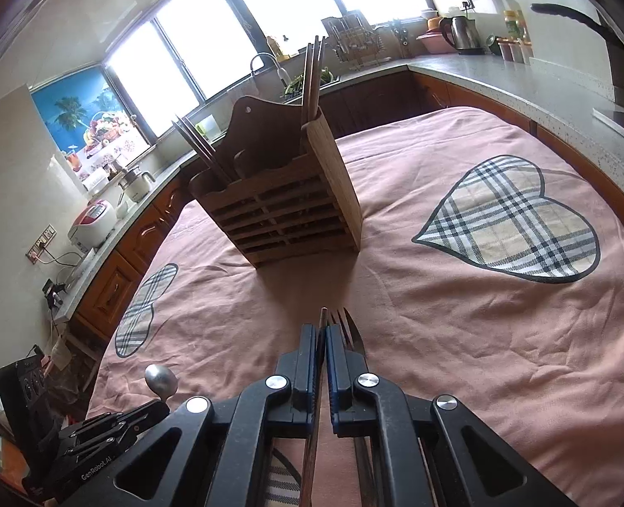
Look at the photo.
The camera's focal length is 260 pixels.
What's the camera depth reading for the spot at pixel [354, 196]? 11.0 inches from the camera.
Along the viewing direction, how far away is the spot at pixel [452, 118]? Estimated at 15.4 inches.
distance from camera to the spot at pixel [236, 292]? Around 12.0 inches.
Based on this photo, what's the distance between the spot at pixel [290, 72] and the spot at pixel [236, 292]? It comes to 65.7 inches.
